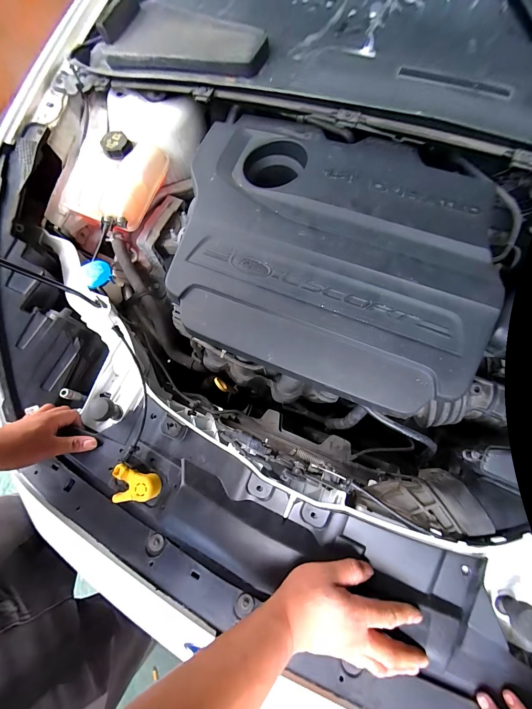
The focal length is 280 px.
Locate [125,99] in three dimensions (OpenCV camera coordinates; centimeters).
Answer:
(-30.5, -55.5, 61.9)

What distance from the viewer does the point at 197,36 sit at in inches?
20.94

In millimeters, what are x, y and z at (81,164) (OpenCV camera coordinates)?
(-395, -406, 607)

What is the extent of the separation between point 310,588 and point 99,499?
329 millimetres

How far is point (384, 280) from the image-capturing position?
1.360ft

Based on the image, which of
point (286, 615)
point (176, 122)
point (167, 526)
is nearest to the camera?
point (286, 615)

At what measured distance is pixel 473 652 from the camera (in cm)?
35.6

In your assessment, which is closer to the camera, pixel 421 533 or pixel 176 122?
pixel 421 533

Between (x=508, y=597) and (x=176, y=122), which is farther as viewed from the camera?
(x=176, y=122)

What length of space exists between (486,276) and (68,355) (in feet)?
2.33

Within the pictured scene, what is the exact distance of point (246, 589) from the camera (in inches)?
15.03

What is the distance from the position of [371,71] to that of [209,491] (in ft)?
2.22

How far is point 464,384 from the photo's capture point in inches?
15.00

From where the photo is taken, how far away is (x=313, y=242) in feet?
1.44

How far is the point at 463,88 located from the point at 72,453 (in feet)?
2.64

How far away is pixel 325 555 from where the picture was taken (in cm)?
36.9

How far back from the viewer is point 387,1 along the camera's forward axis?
458 mm

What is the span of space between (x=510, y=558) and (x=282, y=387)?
0.41 meters

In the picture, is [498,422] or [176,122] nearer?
[498,422]

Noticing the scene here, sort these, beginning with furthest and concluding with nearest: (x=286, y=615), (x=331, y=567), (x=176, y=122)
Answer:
1. (x=176, y=122)
2. (x=331, y=567)
3. (x=286, y=615)

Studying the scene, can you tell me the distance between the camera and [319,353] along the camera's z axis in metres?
0.41

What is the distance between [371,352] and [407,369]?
0.171 ft

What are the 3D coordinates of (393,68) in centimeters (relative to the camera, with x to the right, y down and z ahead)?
(18.6, -41.9, 41.6)
